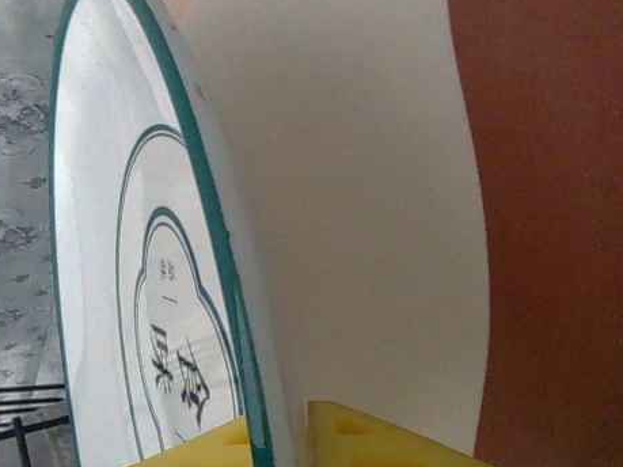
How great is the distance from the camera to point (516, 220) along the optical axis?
0.317 ft

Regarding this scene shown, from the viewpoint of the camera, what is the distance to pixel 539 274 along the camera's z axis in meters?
0.09

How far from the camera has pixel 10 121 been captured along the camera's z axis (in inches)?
12.17

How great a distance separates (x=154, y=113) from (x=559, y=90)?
3.41 inches

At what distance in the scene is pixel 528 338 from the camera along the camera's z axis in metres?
0.10

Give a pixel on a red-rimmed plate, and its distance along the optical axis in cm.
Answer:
[168, 272], 14.0 cm

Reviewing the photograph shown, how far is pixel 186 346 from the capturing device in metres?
0.14

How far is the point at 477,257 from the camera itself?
0.349ft

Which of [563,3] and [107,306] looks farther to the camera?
[107,306]

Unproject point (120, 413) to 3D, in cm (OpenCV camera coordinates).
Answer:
(-6.9, 6.5, 18.9)

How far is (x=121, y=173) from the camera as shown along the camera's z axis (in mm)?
156

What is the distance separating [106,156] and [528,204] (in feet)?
0.40

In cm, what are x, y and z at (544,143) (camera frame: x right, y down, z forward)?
(3.9, -1.5, 9.0)

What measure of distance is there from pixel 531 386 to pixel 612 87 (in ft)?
0.17

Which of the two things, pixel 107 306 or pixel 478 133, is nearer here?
pixel 478 133

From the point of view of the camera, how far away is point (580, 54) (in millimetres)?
84

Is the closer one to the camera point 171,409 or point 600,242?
point 600,242

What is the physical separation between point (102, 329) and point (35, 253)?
261 millimetres
